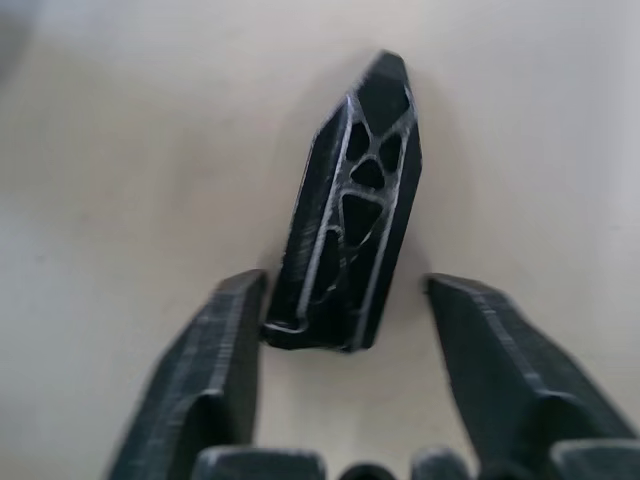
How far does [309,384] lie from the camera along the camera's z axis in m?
0.100

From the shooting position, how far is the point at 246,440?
0.220 feet

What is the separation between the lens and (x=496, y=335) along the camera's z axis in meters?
0.069

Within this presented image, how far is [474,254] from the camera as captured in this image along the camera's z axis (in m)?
0.100

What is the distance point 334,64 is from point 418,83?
0.072ft

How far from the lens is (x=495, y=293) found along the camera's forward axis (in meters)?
0.079

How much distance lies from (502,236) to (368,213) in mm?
39

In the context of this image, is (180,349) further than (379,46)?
No

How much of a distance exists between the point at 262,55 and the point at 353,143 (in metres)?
0.039

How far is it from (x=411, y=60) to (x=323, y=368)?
0.269 ft

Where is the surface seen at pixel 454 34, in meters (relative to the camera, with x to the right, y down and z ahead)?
(0.034, -0.052, 0.100)

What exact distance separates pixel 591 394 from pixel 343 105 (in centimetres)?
6.9

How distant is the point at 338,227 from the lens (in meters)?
0.084

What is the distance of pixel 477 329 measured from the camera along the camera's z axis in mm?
75

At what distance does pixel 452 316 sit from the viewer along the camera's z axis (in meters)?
0.084

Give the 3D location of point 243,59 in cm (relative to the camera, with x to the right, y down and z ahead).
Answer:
(-2.1, -4.6, 10.0)

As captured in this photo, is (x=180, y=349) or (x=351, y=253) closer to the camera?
(x=180, y=349)

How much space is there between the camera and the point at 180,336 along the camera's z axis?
67 millimetres

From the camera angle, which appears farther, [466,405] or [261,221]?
[261,221]

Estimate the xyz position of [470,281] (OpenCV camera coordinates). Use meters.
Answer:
(0.033, 0.010, 0.087)

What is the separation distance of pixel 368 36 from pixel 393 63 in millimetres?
16
